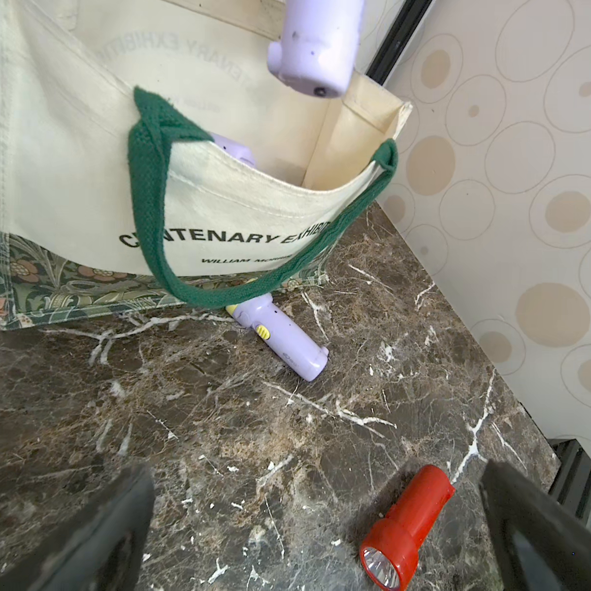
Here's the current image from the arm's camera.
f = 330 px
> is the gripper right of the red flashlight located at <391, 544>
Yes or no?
No
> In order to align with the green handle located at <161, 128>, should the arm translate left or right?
left
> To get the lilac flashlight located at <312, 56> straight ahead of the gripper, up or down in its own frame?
up
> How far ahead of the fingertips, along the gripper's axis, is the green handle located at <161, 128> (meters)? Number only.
0.096
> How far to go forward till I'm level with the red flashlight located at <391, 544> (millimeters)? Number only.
99
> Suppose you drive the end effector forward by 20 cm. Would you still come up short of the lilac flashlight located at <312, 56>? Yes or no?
No
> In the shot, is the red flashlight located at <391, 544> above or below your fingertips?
Below
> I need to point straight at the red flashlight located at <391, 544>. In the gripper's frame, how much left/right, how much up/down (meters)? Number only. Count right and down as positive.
[0.064, 0.215]
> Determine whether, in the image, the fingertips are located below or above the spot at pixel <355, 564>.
Above
